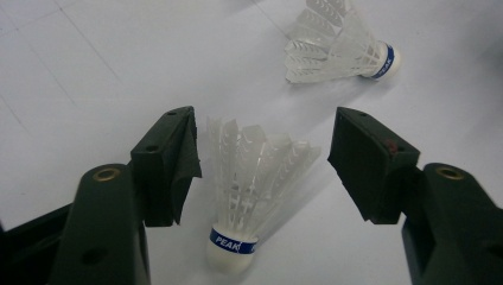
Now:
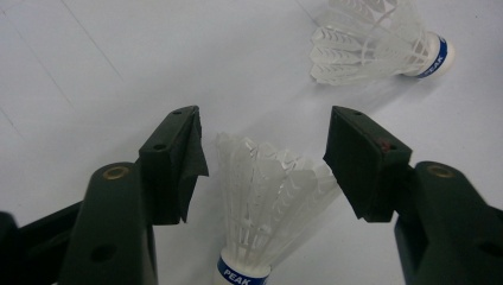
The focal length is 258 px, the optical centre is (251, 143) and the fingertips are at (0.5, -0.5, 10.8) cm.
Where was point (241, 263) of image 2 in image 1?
[231, 230]
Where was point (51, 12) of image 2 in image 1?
[60, 29]
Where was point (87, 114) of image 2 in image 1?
[89, 113]
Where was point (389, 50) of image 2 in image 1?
[349, 57]
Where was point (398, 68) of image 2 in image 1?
[357, 70]
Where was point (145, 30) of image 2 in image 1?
[142, 42]
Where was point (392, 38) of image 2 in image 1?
[350, 47]
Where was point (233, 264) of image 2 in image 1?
[223, 231]
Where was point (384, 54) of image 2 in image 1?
[346, 60]
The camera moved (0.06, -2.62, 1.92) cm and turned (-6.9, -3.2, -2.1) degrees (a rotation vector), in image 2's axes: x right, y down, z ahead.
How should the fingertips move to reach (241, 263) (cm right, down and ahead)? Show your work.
Same point in image 1: (231, 230)
Lens distortion: small
With the camera's turn undone = (231, 230) rotated by (6.9, 3.2, 2.1) degrees = (243, 196)
Shift in y = 196 - 263 = -67 px
Pixels from centre = 196 - 143 = 53 px
Depth = (focal length · move down - pixels from centre · move ahead) / shift = (258 · (-2.62) - 53 · 1.92) / (-67) = (-675.96 - 101.76) / (-67) = -777.72 / (-67) = 11.6 cm
Right of the camera = (x - centre x) · depth / focal length = (241 - 251) · 11.6 / 258 = -0.4 cm
Down from the camera = (y - centre y) · depth / focal length = (263 - 143) · 11.6 / 258 = 5.4 cm
From the fingertips = (right, down, depth) - fingertips = (-0.4, 5.4, 11.6) - (0.5, -0.5, 10.8) = (-0.9, 5.9, 0.8) cm
Would the fingertips close on that exact spot? no
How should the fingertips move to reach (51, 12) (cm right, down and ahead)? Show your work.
Same point in image 1: (60, 29)
Lens distortion: small
With the camera's turn undone = (60, 29) rotated by (6.9, 3.2, 2.1) degrees = (75, -12)
Shift in x = 75 - 51 = 24 px
Pixels from centre = 75 - 251 = -176 px
Depth = (focal length · move right - pixels from centre · move ahead) / shift = (258 · 0.06 - (-176) · 1.92) / 24 = (15.48 - (-337.92)) / 24 = 353.4 / 24 = 14.7 cm
Right of the camera ≈ -11.5 cm
Down from the camera ≈ -7.5 cm
From the fingertips = (right, down, depth) - fingertips = (-11.5, -7.5, 14.7) - (0.5, -0.5, 10.8) = (-12.0, -7.0, 3.9) cm
Would the fingertips close on that exact spot? no
